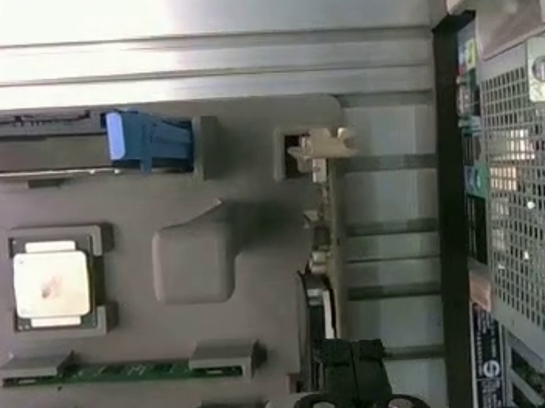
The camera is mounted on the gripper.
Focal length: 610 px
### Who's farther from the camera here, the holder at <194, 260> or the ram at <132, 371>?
the ram

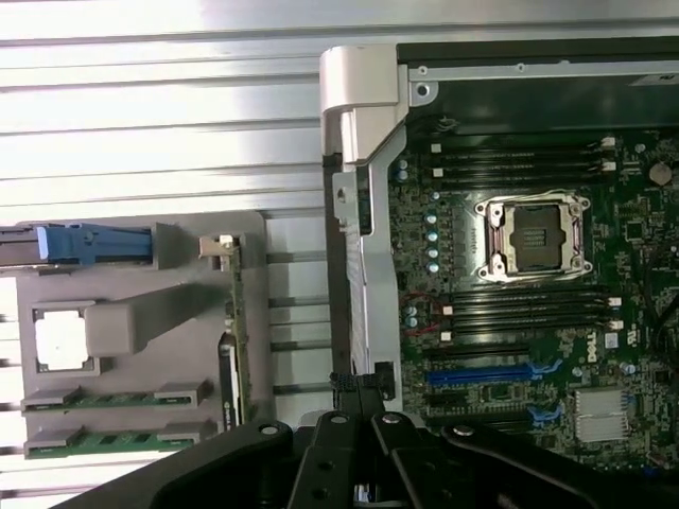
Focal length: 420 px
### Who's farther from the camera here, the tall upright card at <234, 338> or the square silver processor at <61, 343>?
the square silver processor

